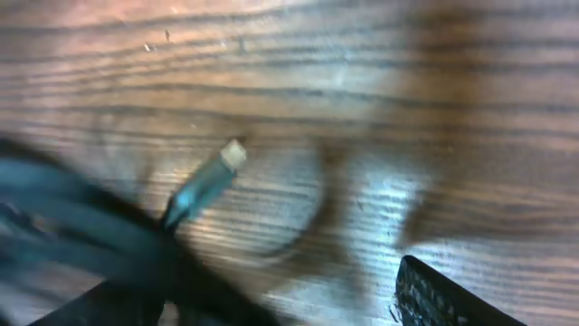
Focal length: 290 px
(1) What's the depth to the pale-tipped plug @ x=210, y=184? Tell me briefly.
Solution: Looks like 12 centimeters.
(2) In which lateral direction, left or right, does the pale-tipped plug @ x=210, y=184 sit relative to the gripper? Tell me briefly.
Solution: I'd say left.
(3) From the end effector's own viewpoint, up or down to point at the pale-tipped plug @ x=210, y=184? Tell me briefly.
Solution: Up, toward the pale-tipped plug @ x=210, y=184.
